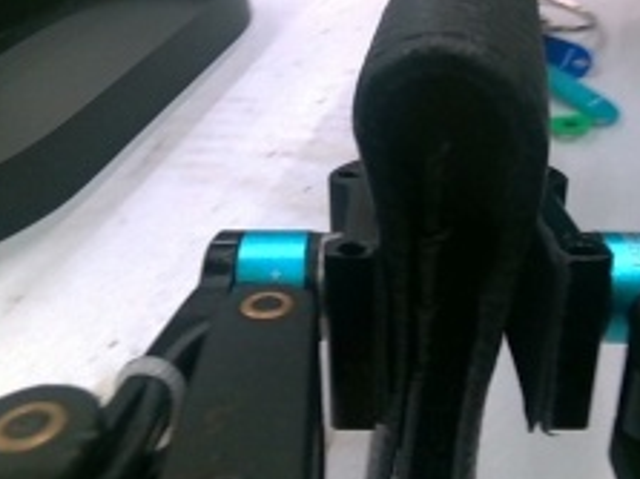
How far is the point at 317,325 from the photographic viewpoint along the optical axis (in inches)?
2.82

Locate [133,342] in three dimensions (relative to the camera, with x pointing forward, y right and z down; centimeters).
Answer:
(20.8, -5.9, 3.3)

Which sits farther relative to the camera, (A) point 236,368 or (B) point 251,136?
(B) point 251,136

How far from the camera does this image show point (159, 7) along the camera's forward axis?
0.421m

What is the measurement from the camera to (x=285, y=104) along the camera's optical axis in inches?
12.09

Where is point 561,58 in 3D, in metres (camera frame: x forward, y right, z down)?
(0.296, 0.121, -0.091)

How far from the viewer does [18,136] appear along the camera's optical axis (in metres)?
0.315

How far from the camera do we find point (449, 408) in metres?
0.084

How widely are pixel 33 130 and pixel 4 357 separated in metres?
0.144

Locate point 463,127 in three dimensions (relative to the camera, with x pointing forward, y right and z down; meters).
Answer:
(0.066, 0.016, -0.012)

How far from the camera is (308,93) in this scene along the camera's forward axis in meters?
0.313

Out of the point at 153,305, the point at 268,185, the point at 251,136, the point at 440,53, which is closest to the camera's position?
the point at 440,53

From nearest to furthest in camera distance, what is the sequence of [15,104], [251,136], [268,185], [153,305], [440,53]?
[440,53], [153,305], [268,185], [251,136], [15,104]

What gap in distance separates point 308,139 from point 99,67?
0.498 feet

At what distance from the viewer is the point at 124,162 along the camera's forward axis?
0.938ft

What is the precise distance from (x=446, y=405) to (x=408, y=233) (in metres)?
0.026

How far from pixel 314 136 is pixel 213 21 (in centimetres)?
11.0

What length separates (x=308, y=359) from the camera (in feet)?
0.213

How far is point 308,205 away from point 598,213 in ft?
0.364

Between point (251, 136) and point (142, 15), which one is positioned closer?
point (251, 136)

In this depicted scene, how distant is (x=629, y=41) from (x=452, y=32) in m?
0.307

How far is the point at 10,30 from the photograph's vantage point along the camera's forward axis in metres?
0.406
